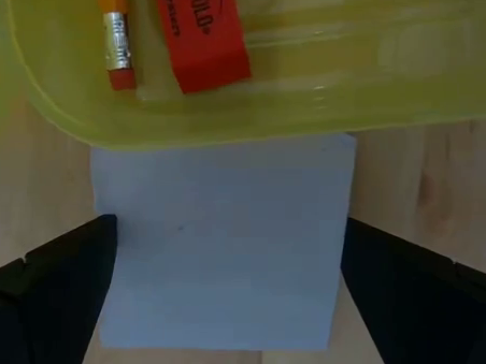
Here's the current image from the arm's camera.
**If I drag the orange pencil at (114, 22) straight away from the pale blue square notepad at (231, 209), which way does it move in the image, right or left?**
left

**If I exchange the positions of the orange pencil at (114, 22) and the small red eraser at (195, 1), which way does the small red eraser at (195, 1) travel in this photo, left or right?**
left

